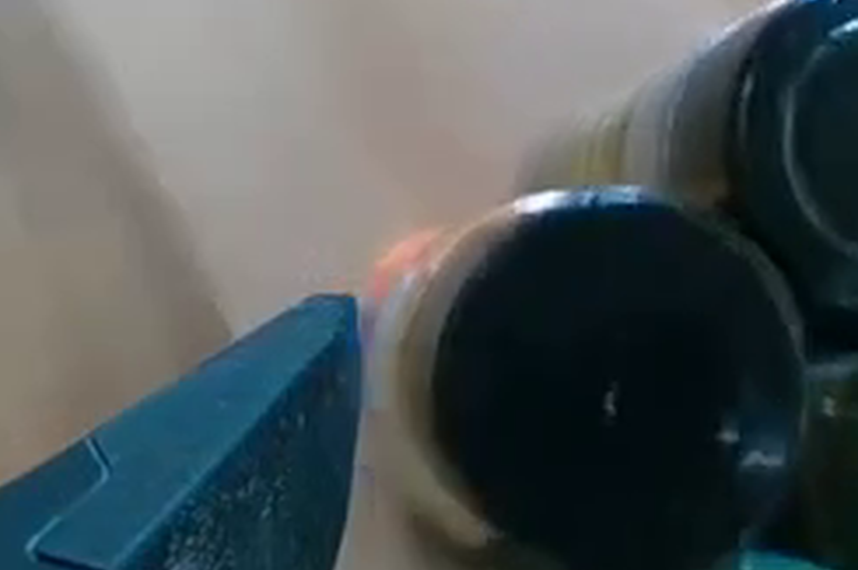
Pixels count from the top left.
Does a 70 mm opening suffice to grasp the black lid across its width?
Yes

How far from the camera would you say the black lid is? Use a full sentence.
The camera sees the black lid at a depth of 124 mm.

